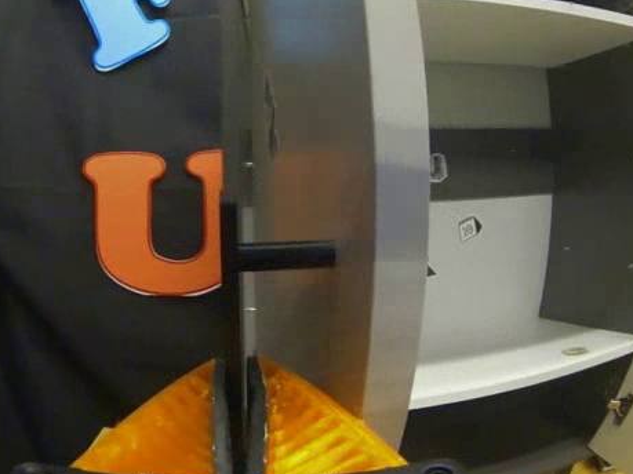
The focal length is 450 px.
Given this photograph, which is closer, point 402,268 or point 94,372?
point 402,268

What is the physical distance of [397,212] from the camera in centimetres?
11.7

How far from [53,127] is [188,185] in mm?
272

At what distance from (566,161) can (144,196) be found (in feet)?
2.156

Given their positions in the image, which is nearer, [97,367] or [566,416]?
[566,416]

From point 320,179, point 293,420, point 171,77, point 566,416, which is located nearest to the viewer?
point 293,420

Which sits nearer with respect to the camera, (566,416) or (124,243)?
(566,416)

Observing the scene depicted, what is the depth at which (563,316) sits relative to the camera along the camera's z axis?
0.565 metres

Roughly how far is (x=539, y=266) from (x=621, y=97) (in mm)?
304

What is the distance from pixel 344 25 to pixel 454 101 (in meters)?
0.476

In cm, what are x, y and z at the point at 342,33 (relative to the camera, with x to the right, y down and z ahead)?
(1.0, -7.1, 12.5)

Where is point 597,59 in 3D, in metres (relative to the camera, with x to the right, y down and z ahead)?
(0.369, -0.227, 0.434)

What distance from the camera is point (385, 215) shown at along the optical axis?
0.116 metres

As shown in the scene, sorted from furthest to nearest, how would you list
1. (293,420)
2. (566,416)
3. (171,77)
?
(171,77)
(566,416)
(293,420)

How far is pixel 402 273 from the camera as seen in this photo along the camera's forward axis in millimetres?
120

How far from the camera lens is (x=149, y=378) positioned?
2.451 feet

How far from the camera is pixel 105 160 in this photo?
664 mm

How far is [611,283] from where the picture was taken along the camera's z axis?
0.461m

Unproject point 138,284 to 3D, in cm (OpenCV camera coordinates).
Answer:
(-29.8, 10.0, 70.8)

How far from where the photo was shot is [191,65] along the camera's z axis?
0.663m

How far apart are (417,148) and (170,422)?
0.106 metres

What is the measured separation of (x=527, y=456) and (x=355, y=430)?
595mm

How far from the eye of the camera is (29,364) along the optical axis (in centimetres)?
69.5
